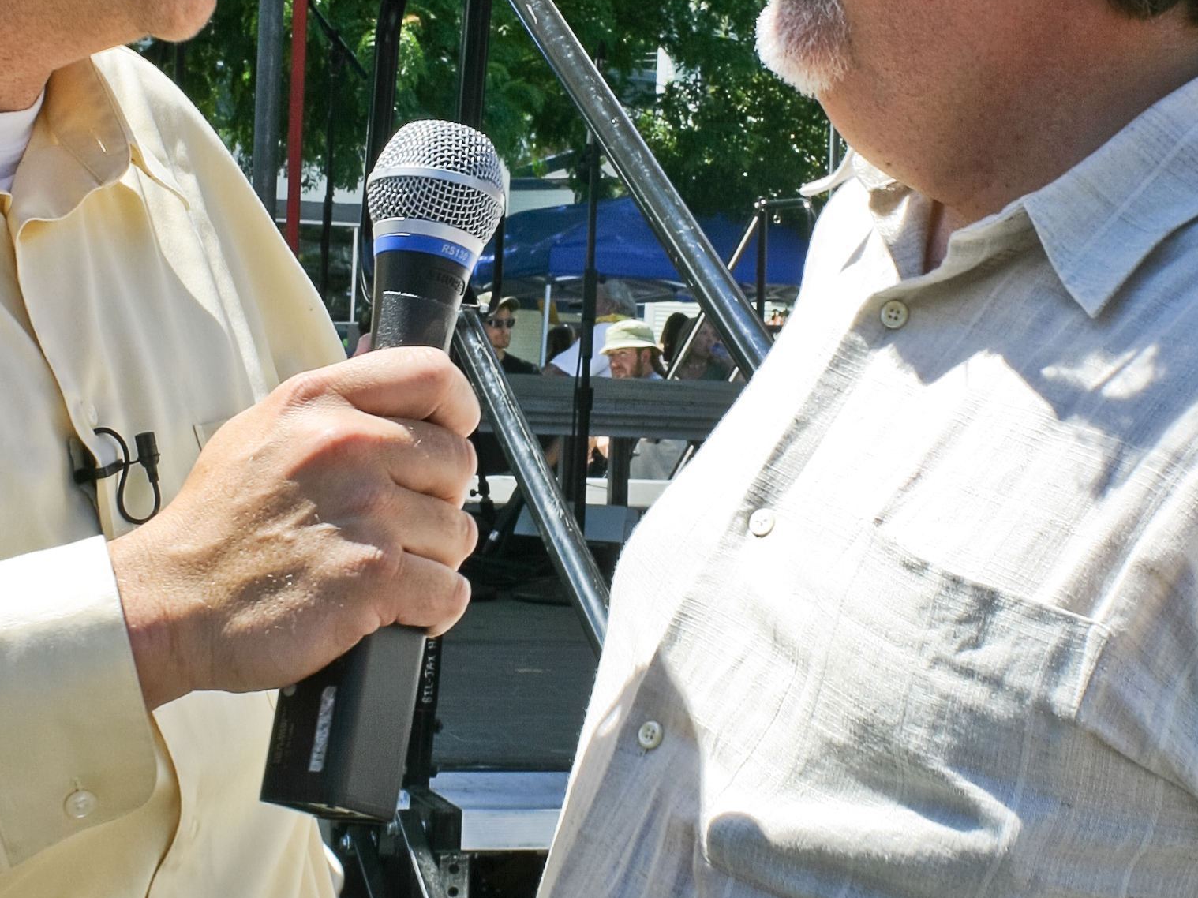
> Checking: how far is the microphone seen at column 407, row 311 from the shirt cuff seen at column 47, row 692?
About 16.9 centimetres.
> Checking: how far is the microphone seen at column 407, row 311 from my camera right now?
About 85.1 centimetres.
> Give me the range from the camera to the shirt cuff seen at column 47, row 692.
About 79.7 centimetres.
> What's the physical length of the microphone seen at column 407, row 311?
About 23.3 centimetres.
